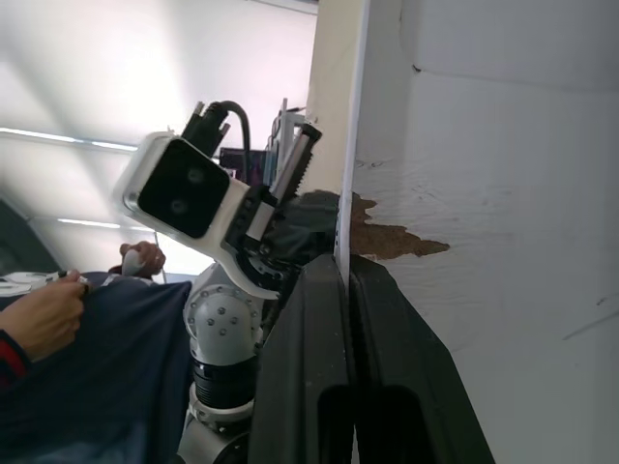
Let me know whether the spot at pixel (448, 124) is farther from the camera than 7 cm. yes
